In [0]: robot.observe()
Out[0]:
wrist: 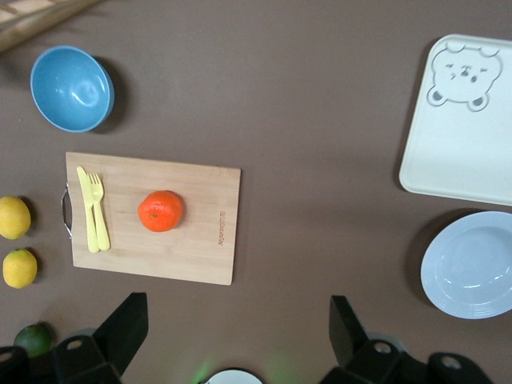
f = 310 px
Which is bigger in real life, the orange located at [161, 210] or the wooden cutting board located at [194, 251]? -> the wooden cutting board
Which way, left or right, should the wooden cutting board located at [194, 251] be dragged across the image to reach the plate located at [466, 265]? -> right
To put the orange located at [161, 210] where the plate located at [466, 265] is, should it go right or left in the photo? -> right
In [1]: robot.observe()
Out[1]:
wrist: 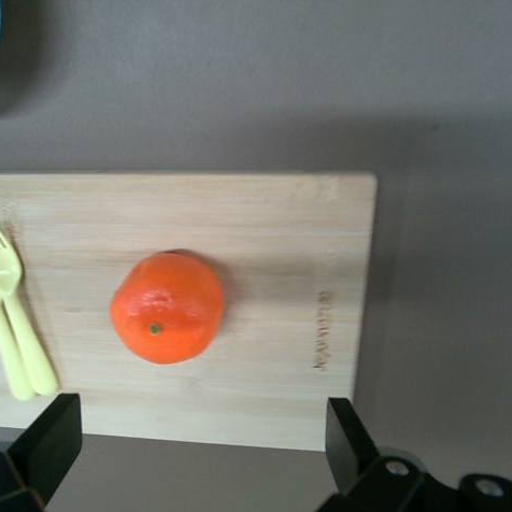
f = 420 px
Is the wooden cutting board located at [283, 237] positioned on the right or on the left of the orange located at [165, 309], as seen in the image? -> right
